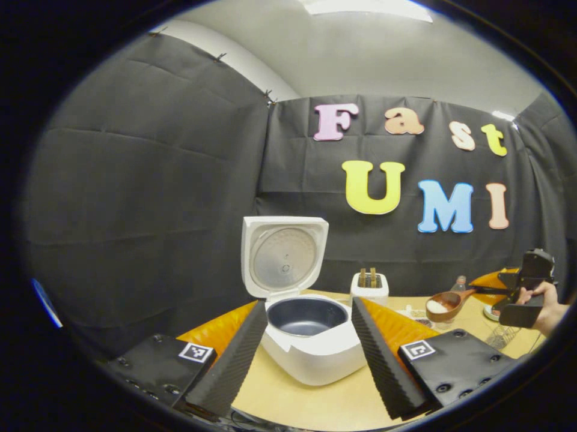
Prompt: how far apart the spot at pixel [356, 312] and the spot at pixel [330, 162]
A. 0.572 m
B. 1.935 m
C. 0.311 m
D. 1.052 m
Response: D

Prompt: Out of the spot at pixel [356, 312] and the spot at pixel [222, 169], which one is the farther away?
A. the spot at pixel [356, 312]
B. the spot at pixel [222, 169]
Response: B

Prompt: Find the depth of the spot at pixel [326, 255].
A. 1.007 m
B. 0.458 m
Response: A

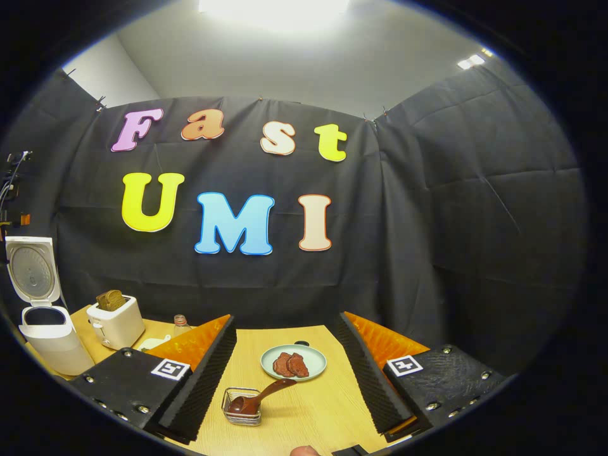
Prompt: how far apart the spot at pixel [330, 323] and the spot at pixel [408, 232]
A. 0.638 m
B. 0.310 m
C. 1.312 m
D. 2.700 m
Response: A

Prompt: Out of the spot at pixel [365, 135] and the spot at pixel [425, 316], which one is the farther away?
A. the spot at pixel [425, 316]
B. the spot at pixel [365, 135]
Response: B

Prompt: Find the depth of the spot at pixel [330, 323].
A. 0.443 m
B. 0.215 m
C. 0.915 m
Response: C

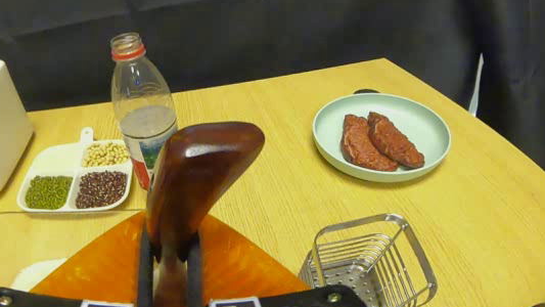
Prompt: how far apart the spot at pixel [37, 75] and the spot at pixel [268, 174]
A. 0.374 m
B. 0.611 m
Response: B

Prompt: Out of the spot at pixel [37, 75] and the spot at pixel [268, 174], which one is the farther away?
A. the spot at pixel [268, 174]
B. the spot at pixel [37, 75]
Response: B

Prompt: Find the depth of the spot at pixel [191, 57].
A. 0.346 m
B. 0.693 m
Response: B

